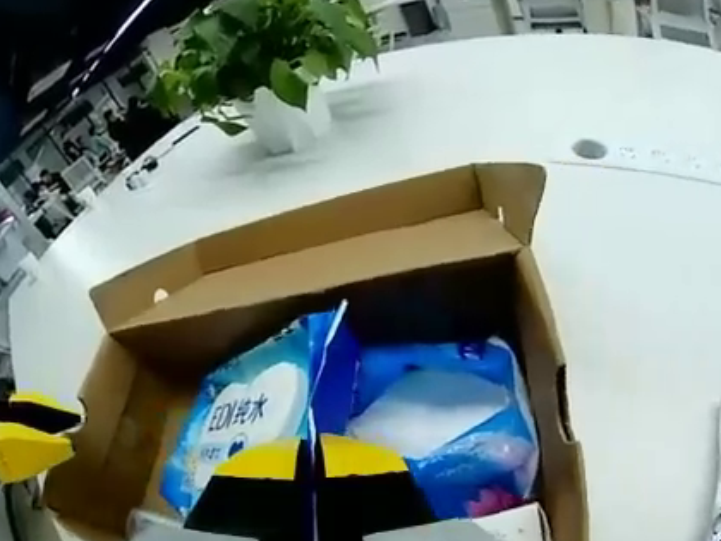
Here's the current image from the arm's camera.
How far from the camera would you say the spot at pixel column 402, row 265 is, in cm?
around 18.0 centimeters
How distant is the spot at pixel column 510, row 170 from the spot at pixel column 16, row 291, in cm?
around 157.0 centimeters
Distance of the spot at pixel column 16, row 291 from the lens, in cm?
around 91.3 centimeters
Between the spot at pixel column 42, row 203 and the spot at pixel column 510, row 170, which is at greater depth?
the spot at pixel column 42, row 203
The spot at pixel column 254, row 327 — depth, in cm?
around 20.5 centimeters
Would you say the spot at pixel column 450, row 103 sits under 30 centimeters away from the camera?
nope
